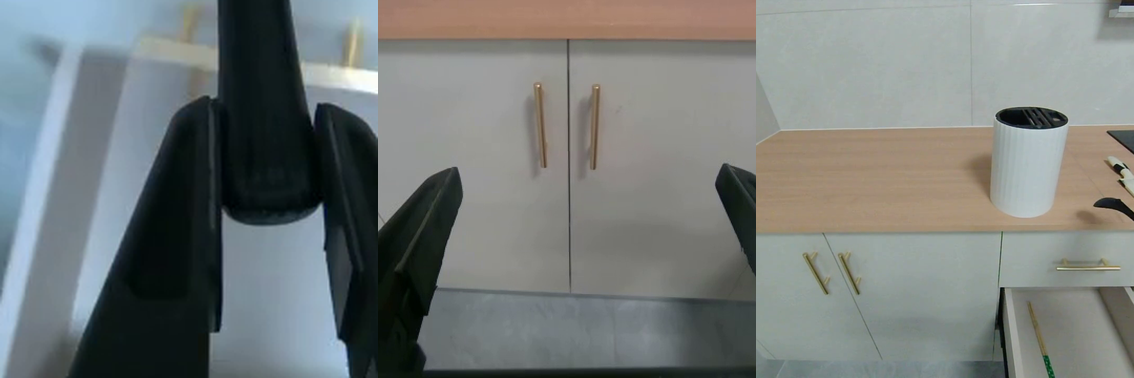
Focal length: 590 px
Can you tell if the point at (328, 46) is more than 450 mm away from the camera?
Answer:
No.
More than 300 mm between the camera and the point at (74, 303)?
Answer:
Yes.
What depth does the camera see the point at (256, 60) at? In millimetres, please. A rough figure will do. Leave out the unit.
Answer:
156
how much further is the point at (26, 355) than the point at (371, 24) from the cam
In millimetres, please. A rough figure will do. Leave out the unit.
Answer:
242
Checking: how far is the point at (294, 314) from my camera right now? In millimetres, please. A rough figure will do. Leave out the unit.
Answer:
565
